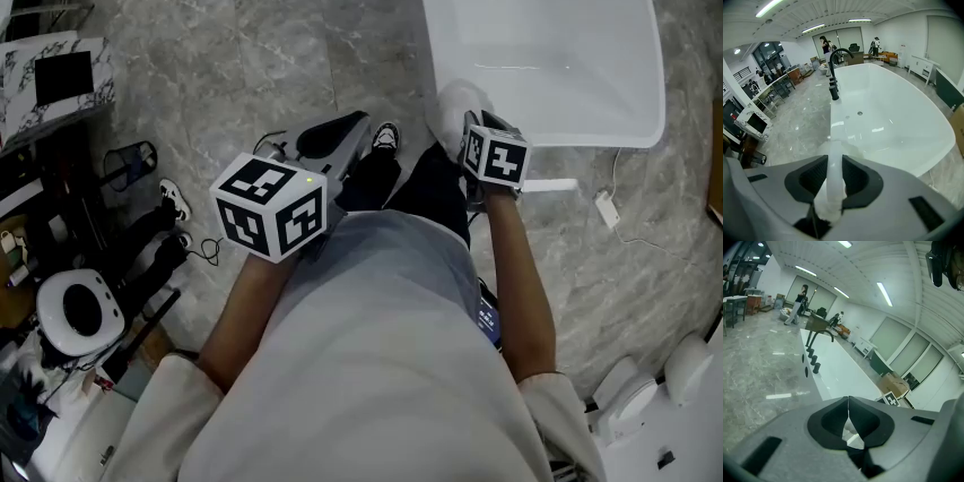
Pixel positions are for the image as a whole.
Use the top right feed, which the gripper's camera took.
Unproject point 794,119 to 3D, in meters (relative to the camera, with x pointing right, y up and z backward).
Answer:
(-1.001, 0.016, -1.267)

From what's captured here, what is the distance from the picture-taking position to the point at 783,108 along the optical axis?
1688 millimetres

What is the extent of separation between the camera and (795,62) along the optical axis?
3.653 m

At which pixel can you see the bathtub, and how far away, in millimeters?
(894, 122), 725 millimeters

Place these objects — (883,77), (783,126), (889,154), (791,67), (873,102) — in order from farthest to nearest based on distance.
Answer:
1. (791,67)
2. (783,126)
3. (873,102)
4. (883,77)
5. (889,154)

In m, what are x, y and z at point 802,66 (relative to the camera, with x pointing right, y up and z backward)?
(-2.852, 3.898, -3.895)

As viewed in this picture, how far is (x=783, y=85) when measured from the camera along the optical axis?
2120 millimetres

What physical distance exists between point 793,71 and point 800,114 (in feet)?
9.899

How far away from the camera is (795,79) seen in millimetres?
2891

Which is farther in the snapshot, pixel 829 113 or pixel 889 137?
pixel 829 113

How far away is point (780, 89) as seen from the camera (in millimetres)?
1992

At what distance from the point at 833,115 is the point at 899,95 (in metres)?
0.720

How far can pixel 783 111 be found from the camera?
1.612 metres

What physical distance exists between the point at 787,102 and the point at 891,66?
14.809ft

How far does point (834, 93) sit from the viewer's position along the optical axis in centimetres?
42.7

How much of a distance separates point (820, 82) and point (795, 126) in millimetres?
1845

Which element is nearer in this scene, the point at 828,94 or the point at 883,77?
the point at 883,77

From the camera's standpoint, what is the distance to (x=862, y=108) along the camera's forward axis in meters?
0.974
